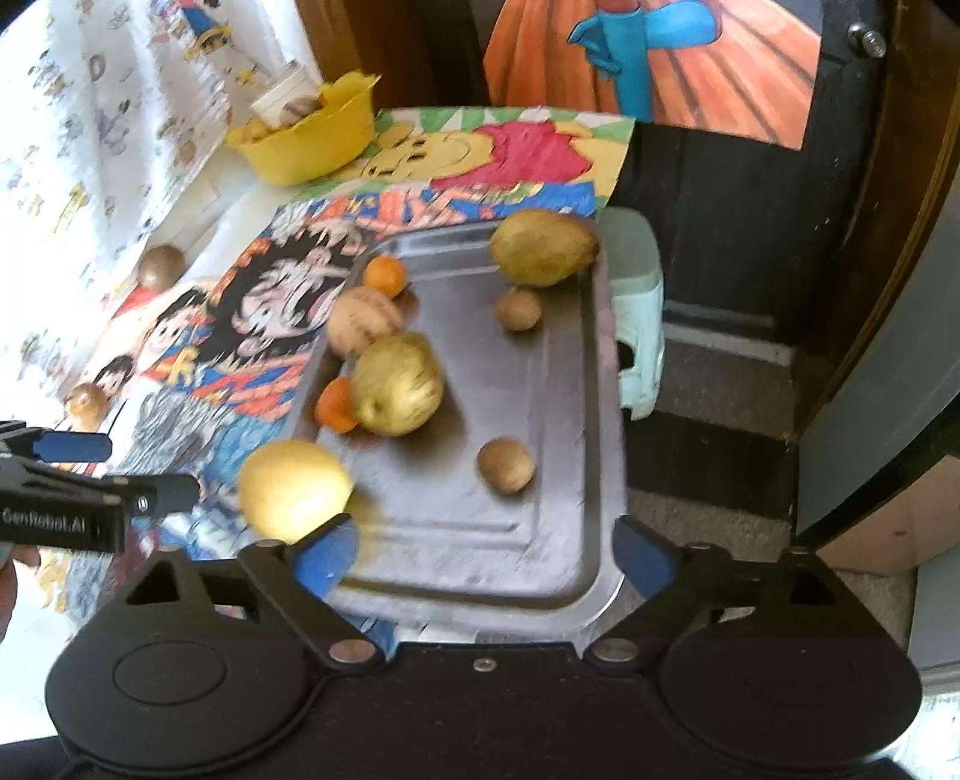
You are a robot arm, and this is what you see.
Prompt: If you cut the picture in two and binned the half with the large yellow fruit at pixel (294, 489), which half, right or left, did you bin?
A. left
B. right
Response: A.

Prompt: To swap the large yellow fruit at pixel (294, 489) and the small brown fruit at pixel (506, 465), which way should someone at the camera slide the small brown fruit at pixel (506, 465), right or left?
A. right
B. left
Response: B.

